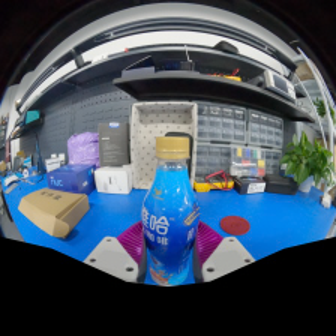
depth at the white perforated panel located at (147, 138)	56 centimeters
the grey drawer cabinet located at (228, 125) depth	55 centimeters
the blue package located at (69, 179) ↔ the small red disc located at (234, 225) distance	54 centimeters
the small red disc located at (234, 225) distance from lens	29 centimeters
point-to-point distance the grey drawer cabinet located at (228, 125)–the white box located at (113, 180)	56 centimeters
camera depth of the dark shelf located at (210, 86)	45 centimeters
